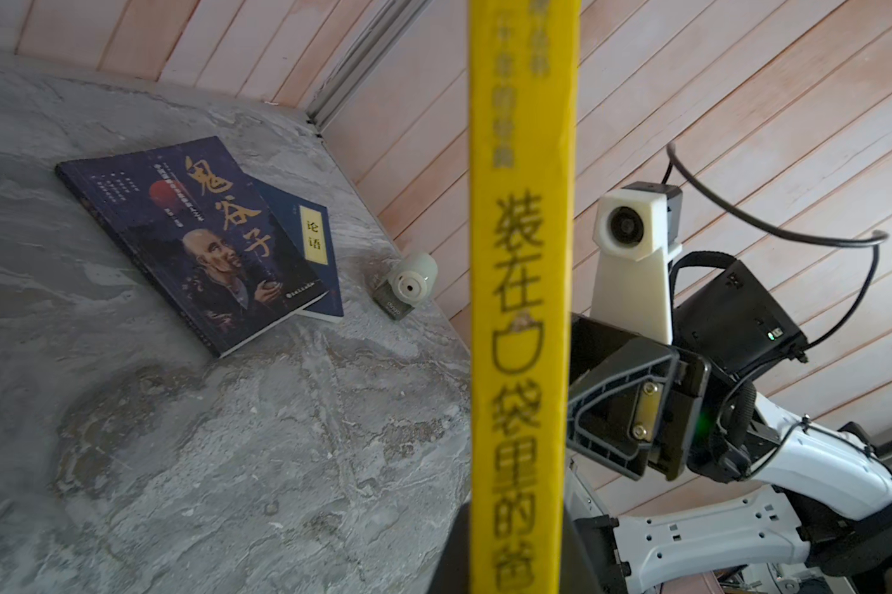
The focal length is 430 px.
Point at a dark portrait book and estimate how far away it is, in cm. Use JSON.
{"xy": [176, 203], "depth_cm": 42.3}
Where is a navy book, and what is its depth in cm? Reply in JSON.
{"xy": [299, 213], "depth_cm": 57.2}
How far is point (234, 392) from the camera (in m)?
0.39
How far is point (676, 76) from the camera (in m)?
0.66
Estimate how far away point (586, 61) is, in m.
0.69
